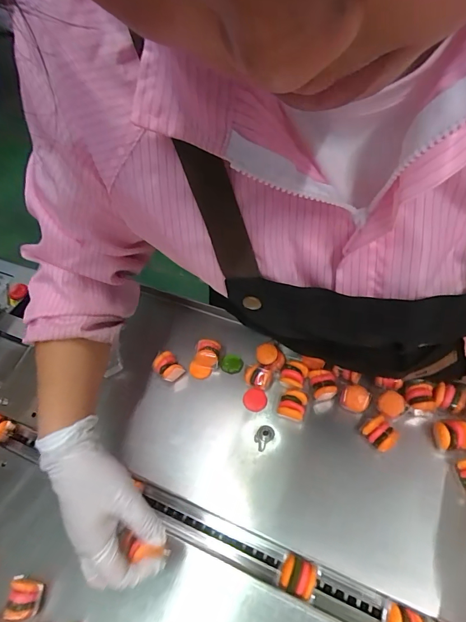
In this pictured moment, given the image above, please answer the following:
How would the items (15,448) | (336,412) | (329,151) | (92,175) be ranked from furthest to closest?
(15,448) → (336,412) → (92,175) → (329,151)

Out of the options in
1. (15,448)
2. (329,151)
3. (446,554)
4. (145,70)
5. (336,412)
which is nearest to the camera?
(145,70)

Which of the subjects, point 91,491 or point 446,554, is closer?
point 91,491

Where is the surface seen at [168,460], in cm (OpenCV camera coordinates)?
(-7.9, 18.2, 46.9)

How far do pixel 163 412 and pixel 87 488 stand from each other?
0.530ft

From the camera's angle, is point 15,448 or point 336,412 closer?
point 336,412

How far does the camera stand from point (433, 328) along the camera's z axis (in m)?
0.274

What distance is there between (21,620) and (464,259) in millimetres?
505

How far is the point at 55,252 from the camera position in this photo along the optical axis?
37.4 centimetres

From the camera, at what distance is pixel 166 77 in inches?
8.65

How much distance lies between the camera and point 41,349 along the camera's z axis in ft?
1.230

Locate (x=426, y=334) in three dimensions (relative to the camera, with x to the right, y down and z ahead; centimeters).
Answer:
(14.1, 1.7, 28.1)

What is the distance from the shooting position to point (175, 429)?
0.485m

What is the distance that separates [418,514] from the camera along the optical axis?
15.77 inches

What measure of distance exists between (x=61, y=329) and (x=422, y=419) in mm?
406

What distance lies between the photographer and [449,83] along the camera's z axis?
0.172m

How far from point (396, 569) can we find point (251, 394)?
22.7 cm

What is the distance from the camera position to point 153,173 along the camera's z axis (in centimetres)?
26.1

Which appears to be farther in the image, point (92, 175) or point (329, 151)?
point (92, 175)

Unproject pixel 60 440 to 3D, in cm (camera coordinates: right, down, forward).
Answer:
(-15.0, 11.2, 33.4)

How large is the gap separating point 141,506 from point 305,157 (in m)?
0.314

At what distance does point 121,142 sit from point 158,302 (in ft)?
1.224

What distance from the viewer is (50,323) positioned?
38.0 centimetres
